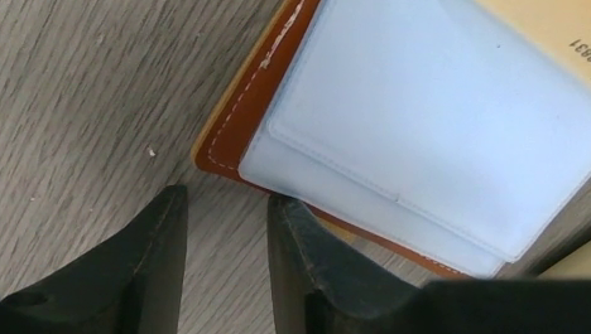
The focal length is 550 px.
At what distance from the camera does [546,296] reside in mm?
37

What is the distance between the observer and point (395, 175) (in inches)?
5.63

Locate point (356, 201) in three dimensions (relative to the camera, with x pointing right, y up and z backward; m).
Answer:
(0.015, -0.009, -0.144)

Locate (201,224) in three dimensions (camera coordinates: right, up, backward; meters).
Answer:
(-0.027, -0.017, -0.157)

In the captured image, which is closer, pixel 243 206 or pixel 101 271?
pixel 101 271

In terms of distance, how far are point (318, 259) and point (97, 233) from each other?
8.2 cm

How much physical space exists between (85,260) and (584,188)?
15.6cm

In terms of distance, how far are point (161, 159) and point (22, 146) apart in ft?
0.11

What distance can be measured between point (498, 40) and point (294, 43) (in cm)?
4.8

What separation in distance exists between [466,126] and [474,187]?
0.73 inches

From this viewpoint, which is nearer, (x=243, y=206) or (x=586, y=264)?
(x=243, y=206)

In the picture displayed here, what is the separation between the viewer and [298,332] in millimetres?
78

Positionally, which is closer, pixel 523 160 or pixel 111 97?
pixel 111 97

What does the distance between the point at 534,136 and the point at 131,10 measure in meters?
0.10

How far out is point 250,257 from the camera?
16.8 cm

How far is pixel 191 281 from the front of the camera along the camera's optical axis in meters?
0.17

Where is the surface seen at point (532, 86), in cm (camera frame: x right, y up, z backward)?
(5.7, 2.0, -13.9)

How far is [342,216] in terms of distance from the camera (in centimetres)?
14.6

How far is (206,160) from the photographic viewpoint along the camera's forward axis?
138mm

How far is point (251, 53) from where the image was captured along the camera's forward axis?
0.419 ft

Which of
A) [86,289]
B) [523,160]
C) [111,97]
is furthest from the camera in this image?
[523,160]

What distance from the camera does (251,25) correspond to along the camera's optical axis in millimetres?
125

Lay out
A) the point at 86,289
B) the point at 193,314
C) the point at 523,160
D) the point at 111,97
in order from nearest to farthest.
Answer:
the point at 86,289 → the point at 111,97 → the point at 523,160 → the point at 193,314
